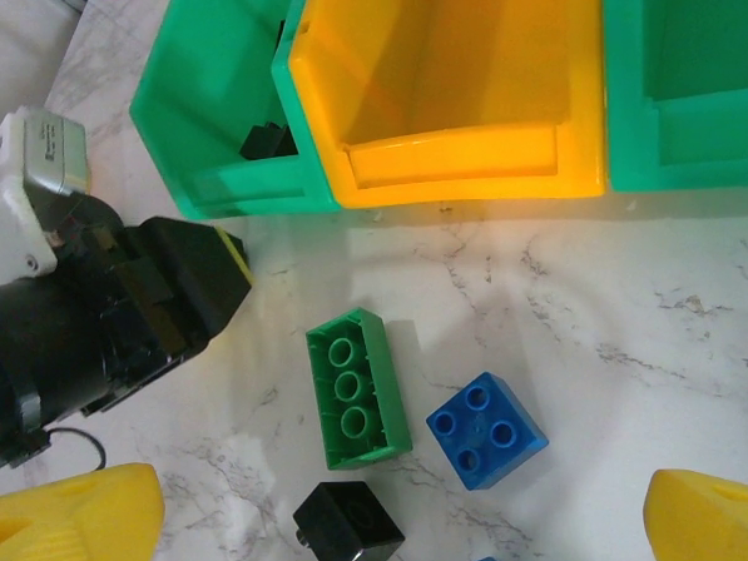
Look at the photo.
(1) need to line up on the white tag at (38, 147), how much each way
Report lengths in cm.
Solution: 15.7 cm left and 4.5 cm up
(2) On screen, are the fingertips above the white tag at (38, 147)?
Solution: no
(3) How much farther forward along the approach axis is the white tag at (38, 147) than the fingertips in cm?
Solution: 14.6 cm
